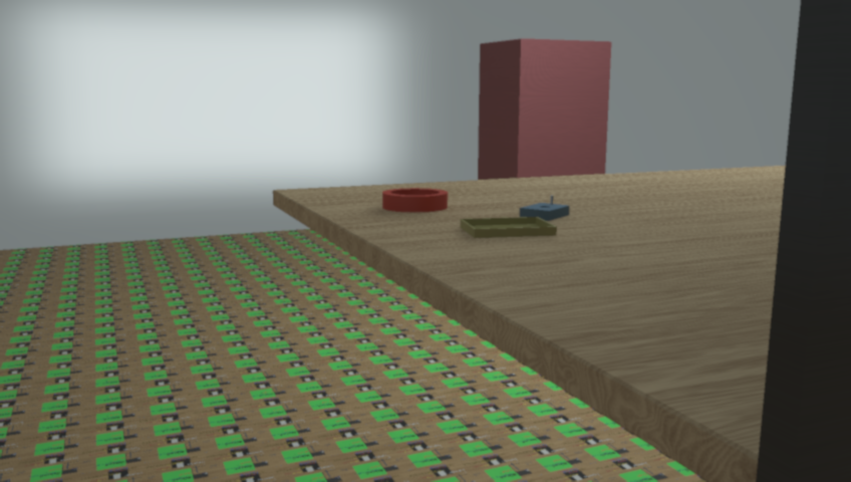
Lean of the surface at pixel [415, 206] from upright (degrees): 0
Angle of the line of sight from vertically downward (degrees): 79
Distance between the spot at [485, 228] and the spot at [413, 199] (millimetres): 171
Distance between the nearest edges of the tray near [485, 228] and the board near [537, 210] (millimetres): 38
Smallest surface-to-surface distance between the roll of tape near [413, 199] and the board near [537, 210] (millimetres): 127
